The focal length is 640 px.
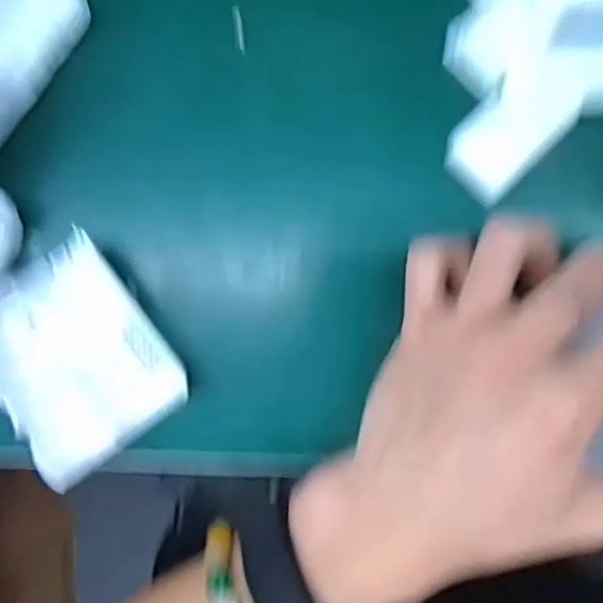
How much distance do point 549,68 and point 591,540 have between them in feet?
0.606

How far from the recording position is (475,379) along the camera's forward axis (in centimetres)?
22.5

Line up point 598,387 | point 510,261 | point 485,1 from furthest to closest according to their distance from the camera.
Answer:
point 485,1 > point 510,261 > point 598,387

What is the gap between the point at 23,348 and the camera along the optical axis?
0.276m

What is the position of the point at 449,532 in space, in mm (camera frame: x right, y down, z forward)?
(51, 80, 226)

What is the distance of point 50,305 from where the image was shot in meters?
0.279

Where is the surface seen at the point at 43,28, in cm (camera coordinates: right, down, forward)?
(-10.9, -11.5, 26.4)

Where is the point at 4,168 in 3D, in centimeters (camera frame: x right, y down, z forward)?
(-12.6, -5.6, 26.8)

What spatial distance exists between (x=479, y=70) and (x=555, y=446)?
15.3 cm

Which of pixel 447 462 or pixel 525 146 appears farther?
pixel 525 146

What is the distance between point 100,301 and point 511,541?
7.45 inches

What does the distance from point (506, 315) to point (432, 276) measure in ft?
0.110

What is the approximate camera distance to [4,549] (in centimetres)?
61.3

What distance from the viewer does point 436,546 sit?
8.98 inches

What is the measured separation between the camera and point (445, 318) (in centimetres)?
24.4

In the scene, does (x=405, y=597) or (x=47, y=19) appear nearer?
(x=405, y=597)

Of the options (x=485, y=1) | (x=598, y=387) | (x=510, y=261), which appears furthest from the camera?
(x=485, y=1)

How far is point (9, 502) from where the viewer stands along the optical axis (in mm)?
605

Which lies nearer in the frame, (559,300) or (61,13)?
(559,300)

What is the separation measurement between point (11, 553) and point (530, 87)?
0.611m

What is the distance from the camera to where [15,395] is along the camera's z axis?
270 mm

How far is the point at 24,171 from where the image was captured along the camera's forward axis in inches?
10.77

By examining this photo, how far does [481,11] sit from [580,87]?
2.07 inches
